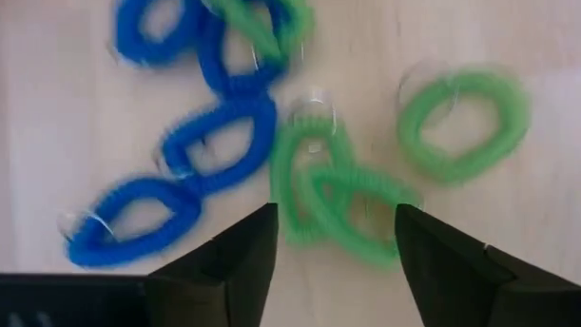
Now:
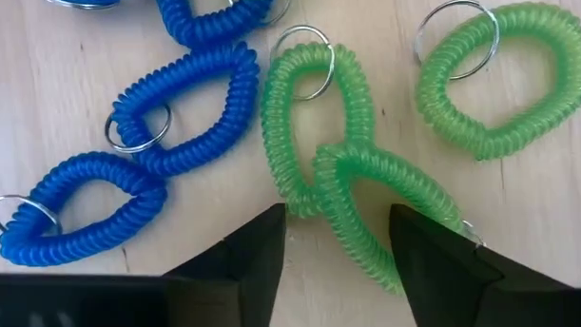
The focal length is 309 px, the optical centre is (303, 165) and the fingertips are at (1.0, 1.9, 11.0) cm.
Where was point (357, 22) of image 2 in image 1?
[352, 79]
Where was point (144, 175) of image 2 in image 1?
[184, 195]
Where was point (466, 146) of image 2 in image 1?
[436, 172]
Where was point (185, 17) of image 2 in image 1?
[222, 77]
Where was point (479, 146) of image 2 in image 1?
[446, 172]
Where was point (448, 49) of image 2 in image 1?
[421, 102]
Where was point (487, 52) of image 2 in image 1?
[451, 103]
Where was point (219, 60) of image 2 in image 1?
[246, 108]
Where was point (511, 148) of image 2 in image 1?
[471, 173]
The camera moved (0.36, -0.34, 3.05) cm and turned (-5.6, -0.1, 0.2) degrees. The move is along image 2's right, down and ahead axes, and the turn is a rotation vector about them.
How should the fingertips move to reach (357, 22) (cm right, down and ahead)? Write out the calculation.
Match in image 1: (352, 79)
Lens distortion: small
With the camera's turn undone = (352, 79) rotated by (5.6, 0.1, -0.2) degrees = (354, 45)
Shift in y = 45 − 22 = 23 px
Pixels from centre = 45 − 165 = -120 px
Depth = (focal length × move down − pixels from centre × move ahead) / shift = (309 × (-0.34) − (-120) × 3.05) / 23 = (-105.06 − (-366)) / 23 = 260.94 / 23 = 11.3 cm
Right of the camera = (x − centre x) × depth / focal length = (357 − 303) × 11.3 / 309 = 2.0 cm
Down from the camera = (y − centre y) × depth / focal length = (22 − 165) × 11.3 / 309 = -5.2 cm
From the fingertips = (right, down, depth) − fingertips = (2.0, -5.2, 11.3) − (1.0, 1.9, 11.0) = (1.0, -7.1, 0.3) cm
Between the fingers? no
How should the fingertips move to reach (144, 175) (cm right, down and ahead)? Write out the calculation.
Match in image 1: (184, 195)
Lens distortion: small
With the camera's turn undone = (184, 195) rotated by (5.6, 0.1, -0.2) degrees = (185, 165)
Shift in x = 185 − 144 = 41 px
Pixels from centre = 185 − 303 = -118 px
Depth = (focal length × move right − pixels from centre × move ahead) / shift = (309 × 0.36 − (-118) × 3.05) / 41 = (111.24 − (-359.9)) / 41 = 471.14 / 41 = 11.5 cm
Right of the camera = (x − centre x) × depth / focal length = (144 − 303) × 11.5 / 309 = -5.9 cm
Down from the camera = (y − centre y) × depth / focal length = (175 − 165) × 11.5 / 309 = 0.4 cm
From the fingertips = (right, down, depth) − fingertips = (-5.9, 0.4, 11.5) − (1.0, 1.9, 11.0) = (-6.9, -1.5, 0.5) cm
Between the fingers? no
